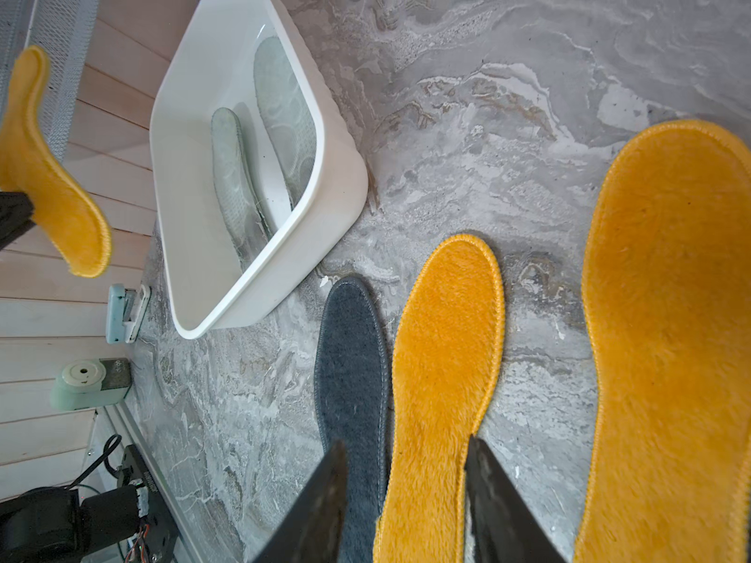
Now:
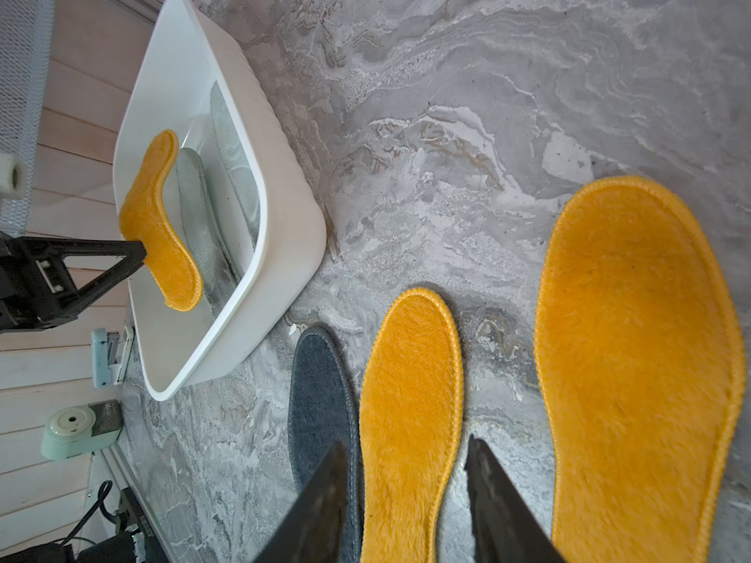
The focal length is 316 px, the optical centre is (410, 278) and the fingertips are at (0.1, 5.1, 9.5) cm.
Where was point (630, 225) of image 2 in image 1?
[687, 164]
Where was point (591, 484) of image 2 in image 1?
[636, 409]
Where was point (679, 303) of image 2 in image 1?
[735, 234]
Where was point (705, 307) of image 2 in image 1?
out of view
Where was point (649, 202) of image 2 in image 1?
[708, 143]
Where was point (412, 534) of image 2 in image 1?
[443, 469]
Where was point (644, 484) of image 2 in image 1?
[692, 406]
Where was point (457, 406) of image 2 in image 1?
[497, 344]
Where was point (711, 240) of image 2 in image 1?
out of view
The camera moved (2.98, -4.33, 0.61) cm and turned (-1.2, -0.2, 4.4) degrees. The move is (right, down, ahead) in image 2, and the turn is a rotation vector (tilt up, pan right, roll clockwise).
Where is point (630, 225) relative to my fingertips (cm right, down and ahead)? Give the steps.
In image 1: (687, 164)
Lens distortion: small
Corrected for the turn = (687, 164) rotated by (1.2, 0.2, -4.4) degrees = (681, 135)
Shift in y = 135 - 225 = -90 px
Pixels from centre = 135 - 278 = -143 px
Depth = (focal length * move down - pixels from centre * move ahead) / shift = (316 * (-4.33) - (-143) * 0.61) / (-90) = (-1368.28 - (-87.23)) / (-90) = -1281.05 / (-90) = 14.2 cm
Right of the camera ≈ 9.9 cm
Down from the camera ≈ -2.2 cm
From the fingertips = (right, down, depth) - fingertips = (9.9, -2.2, 14.2) - (0.1, 5.1, 9.5) = (9.8, -7.3, 4.7) cm
Between the fingers? no
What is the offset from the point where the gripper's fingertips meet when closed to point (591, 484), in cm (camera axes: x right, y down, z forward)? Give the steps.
In image 1: (636, 409)
Lens distortion: small
Corrected for the turn = (636, 409) rotated by (1.2, 0.2, -4.4) degrees = (645, 384)
Shift in y = 384 - 484 = -100 px
Pixels from centre = 384 - 278 = 106 px
Depth = (focal length * move down - pixels from centre * move ahead) / shift = (316 * (-4.33) - 106 * 0.61) / (-100) = (-1368.28 - 64.66) / (-100) = -1432.94 / (-100) = 14.3 cm
Right of the camera ≈ 8.2 cm
Down from the camera ≈ 8.7 cm
From the fingertips = (right, down, depth) - fingertips = (8.2, 8.7, 14.3) - (0.1, 5.1, 9.5) = (8.1, 3.6, 4.8) cm
Between the fingers? no
